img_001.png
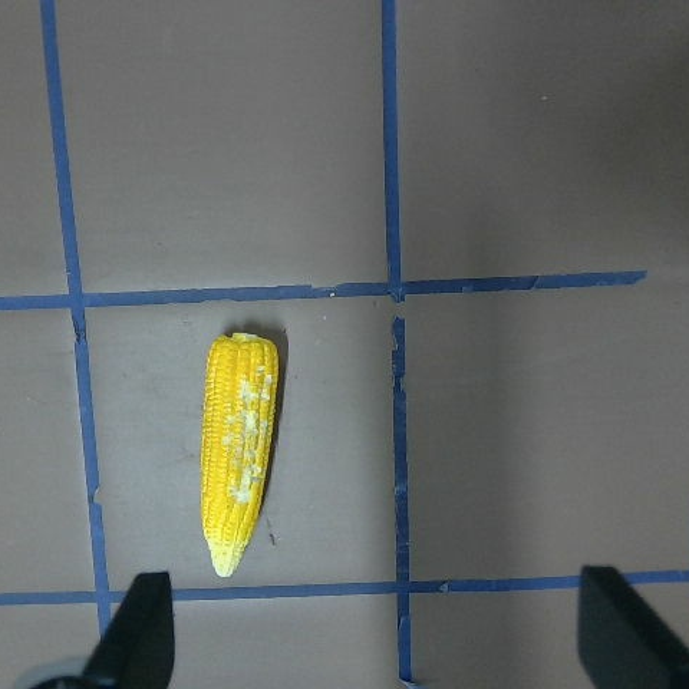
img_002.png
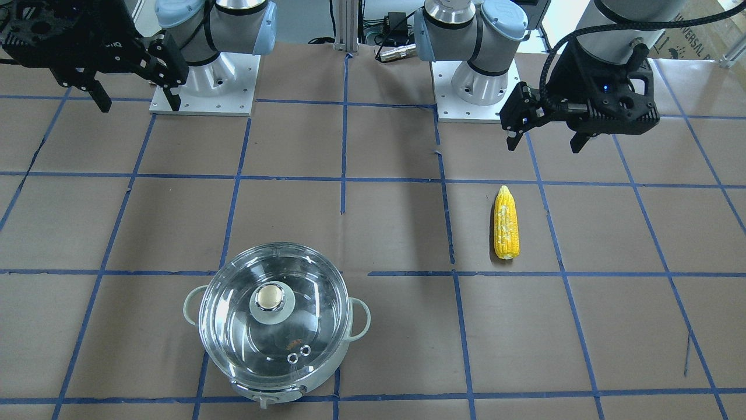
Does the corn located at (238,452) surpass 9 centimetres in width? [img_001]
no
